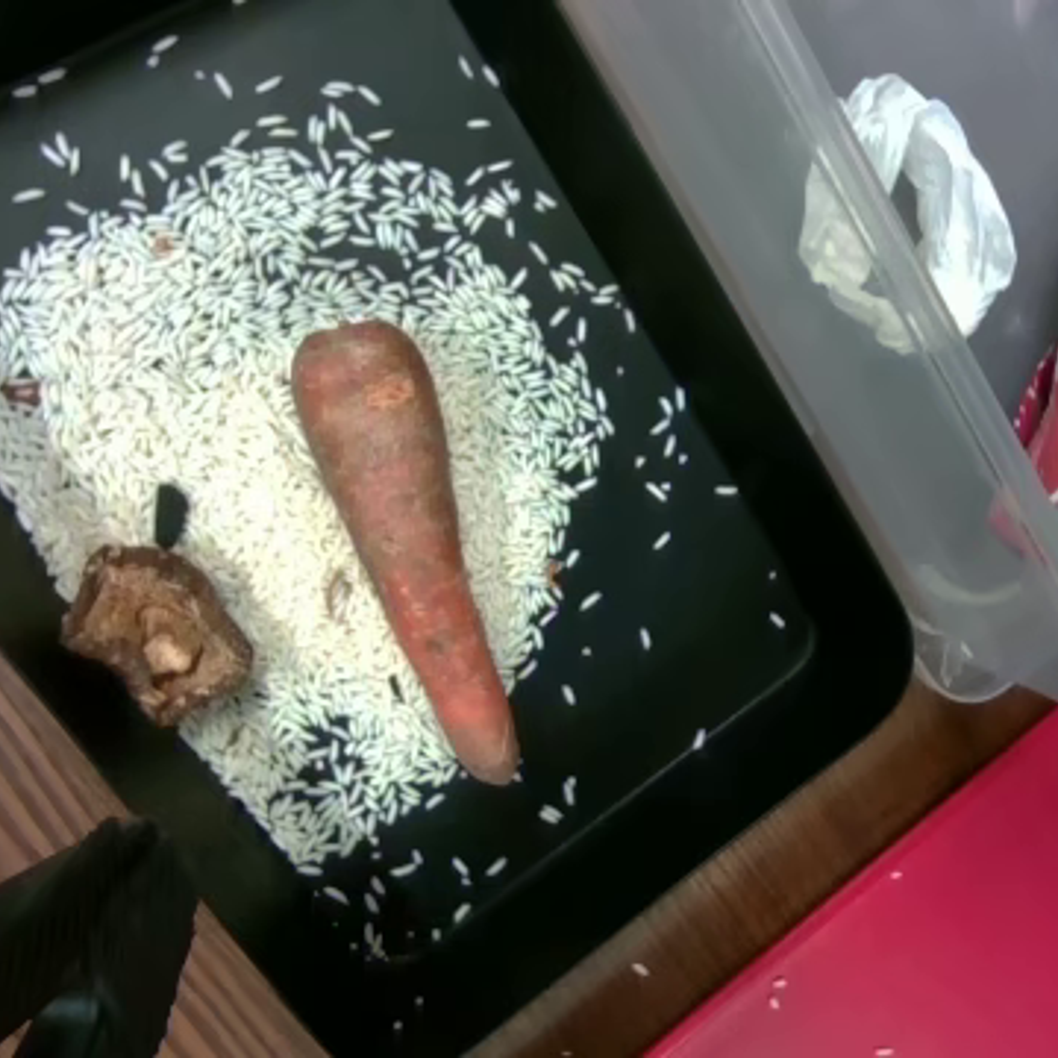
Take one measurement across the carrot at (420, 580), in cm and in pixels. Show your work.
Actual span: about 12.0 cm
Endpoints: (345, 328), (479, 776)
Span in the image = sqrt((479 - 345)^2 + (776 - 328)^2) = 468 px
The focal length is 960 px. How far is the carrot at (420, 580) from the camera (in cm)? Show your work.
Depth = focal length * actual span / span in the image = 960 * 12.0 / 468 = 24.6 cm
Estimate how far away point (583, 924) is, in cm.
25.3
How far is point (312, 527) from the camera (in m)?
0.254
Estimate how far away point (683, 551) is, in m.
0.287
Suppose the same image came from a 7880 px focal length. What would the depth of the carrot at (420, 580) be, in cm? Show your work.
Depth = focal length * actual span / span in the image = 7880 * 12.0 / 468 = 202.1 cm
